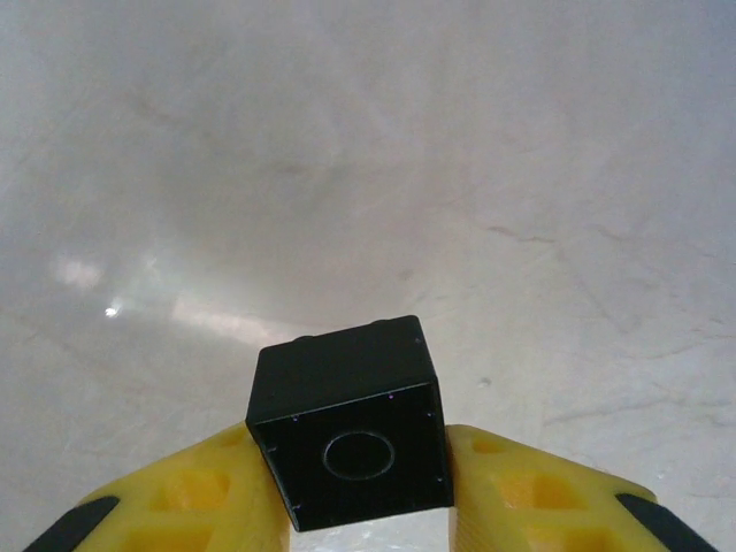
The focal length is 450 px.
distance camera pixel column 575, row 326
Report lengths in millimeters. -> Roughly 177 millimeters.
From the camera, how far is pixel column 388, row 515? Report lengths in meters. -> Around 0.08 meters.
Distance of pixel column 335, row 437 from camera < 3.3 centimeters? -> No.
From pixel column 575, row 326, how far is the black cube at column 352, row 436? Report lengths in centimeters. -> Looks like 13 centimeters.
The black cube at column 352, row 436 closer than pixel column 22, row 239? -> Yes.
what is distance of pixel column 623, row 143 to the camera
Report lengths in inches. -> Around 6 inches.
